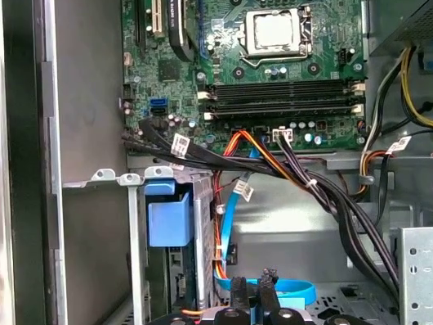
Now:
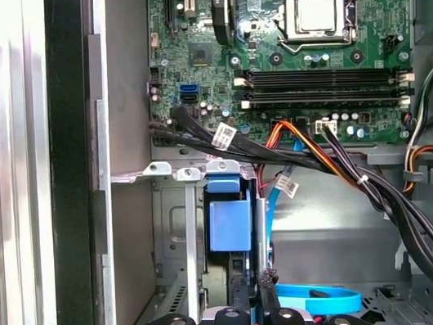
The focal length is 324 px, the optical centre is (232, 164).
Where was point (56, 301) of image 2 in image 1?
[14, 290]
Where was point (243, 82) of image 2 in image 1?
[205, 95]
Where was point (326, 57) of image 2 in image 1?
[283, 70]
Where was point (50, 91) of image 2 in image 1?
[8, 110]
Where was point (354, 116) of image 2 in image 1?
[310, 124]
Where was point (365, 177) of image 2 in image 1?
[314, 181]
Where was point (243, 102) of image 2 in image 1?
[205, 114]
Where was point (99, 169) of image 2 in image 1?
[51, 176]
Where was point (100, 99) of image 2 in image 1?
[52, 116]
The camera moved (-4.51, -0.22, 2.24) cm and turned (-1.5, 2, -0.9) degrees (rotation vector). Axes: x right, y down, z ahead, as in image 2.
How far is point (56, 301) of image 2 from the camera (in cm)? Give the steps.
Match in image 1: (14, 290)
Lens distortion: small
Corrected for the turn = (14, 290) rotated by (1.5, -2, 0.9) degrees = (-3, 280)
Parallax in x = -3 − 56 = -59 px
Pixels from centre = -3 − 232 = -235 px
Depth = (focal length × move right − pixels from centre × move ahead) / parallax = (324 × (-4.51) − (-235) × 2.24) / (-59) = (-1461.24 − (-526.4)) / (-59) = -934.84 / (-59) = 15.8 cm
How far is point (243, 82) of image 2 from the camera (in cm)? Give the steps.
Match in image 1: (205, 95)
Lens distortion: small
Corrected for the turn = (205, 95) rotated by (1.5, -2, 0.9) degrees = (195, 85)
Parallax in x = 195 − 243 = -48 px
Pixels from centre = 195 − 232 = -37 px
Depth = (focal length × move right − pixels from centre × move ahead) / parallax = (324 × (-4.51) − (-37) × 2.24) / (-48) = (-1461.24 − (-82.88)) / (-48) = -1378.36 / (-48) = 28.7 cm
